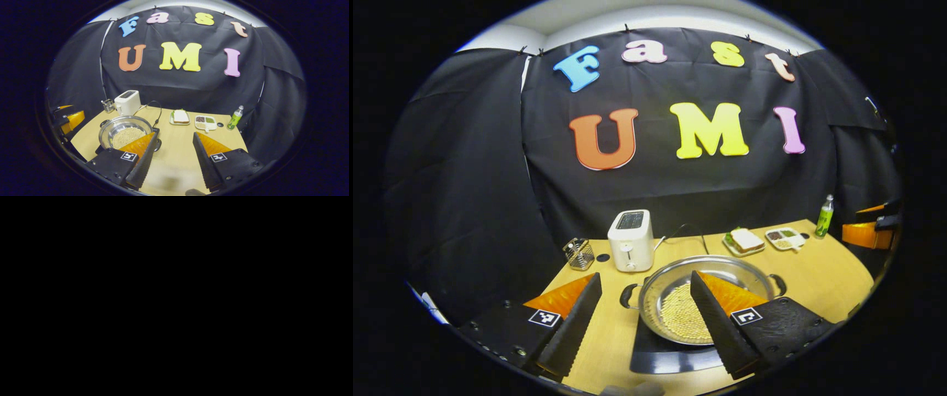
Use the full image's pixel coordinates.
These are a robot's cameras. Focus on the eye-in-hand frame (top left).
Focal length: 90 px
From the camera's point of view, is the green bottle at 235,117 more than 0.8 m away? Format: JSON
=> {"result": false}
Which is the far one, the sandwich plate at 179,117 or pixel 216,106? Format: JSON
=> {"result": "pixel 216,106"}
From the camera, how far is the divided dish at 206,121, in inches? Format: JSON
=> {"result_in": 23.4}
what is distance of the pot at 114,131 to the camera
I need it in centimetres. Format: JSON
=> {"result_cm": 33.5}
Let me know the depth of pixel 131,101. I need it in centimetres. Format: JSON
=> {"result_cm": 58.8}
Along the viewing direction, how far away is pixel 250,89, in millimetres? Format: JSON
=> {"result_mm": 656}
